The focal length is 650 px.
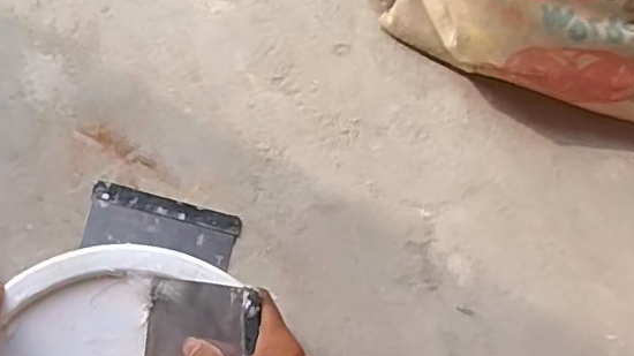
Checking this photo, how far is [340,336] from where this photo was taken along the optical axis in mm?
540

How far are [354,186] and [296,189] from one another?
4.9 cm

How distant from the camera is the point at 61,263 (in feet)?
1.57

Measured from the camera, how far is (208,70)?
54.5 centimetres

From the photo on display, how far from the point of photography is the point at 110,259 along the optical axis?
1.613 ft

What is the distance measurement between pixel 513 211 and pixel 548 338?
102mm

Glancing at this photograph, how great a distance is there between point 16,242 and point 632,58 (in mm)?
494

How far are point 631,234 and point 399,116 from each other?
0.21 m

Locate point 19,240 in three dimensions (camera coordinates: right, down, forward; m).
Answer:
(-0.241, 0.051, 0.491)

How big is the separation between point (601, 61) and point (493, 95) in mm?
93

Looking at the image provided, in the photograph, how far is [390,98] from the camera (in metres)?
0.58

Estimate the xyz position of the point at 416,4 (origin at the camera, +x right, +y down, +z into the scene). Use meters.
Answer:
(0.080, -0.149, 0.566)

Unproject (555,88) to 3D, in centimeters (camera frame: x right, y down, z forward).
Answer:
(17.7, -7.2, 54.6)

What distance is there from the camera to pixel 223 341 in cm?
46.9

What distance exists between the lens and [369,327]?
0.55 m

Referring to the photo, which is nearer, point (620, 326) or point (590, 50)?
point (590, 50)

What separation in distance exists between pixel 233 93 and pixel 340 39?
10.9 centimetres

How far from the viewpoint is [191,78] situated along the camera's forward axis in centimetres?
54.0

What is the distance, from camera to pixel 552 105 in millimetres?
619
